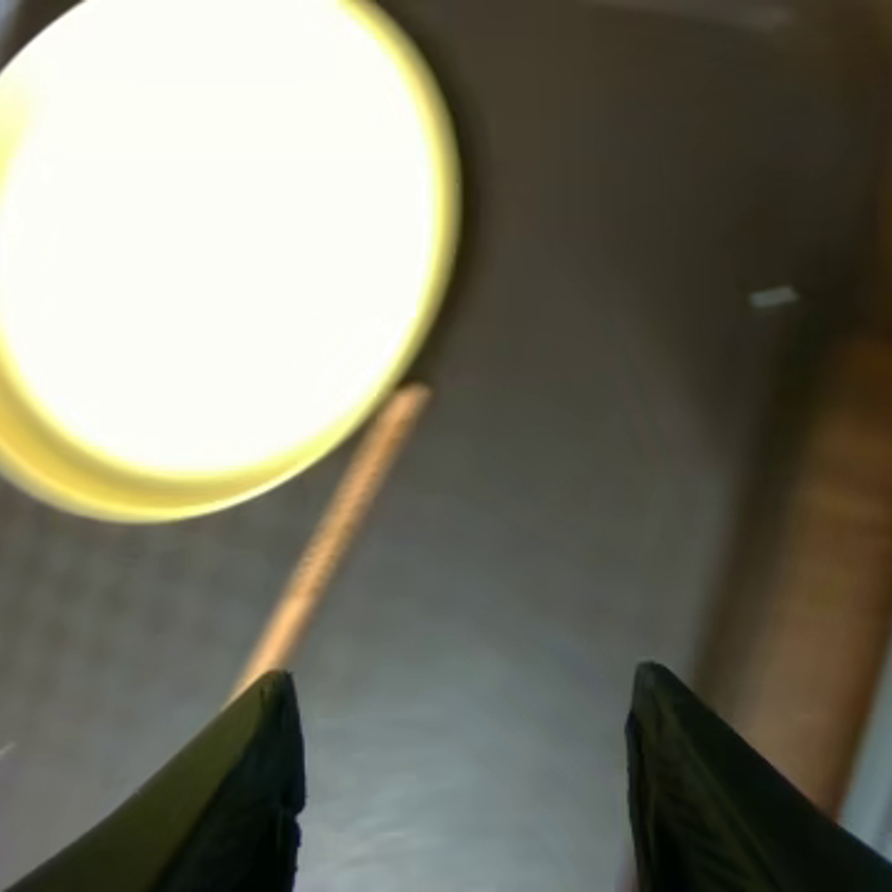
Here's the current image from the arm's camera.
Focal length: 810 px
(1) gripper to the yellow plate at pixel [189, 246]: go left or go right?
(A) right
(B) left
Solution: B
(2) How far should the fingers shift up or down, in the wrist frame, to be in line with the yellow plate?
Solution: up: 1.8 cm
(3) What's the along-axis gap between the gripper tips and the yellow plate?
(A) 7.6 cm
(B) 12.6 cm
(C) 20.8 cm
Solution: C
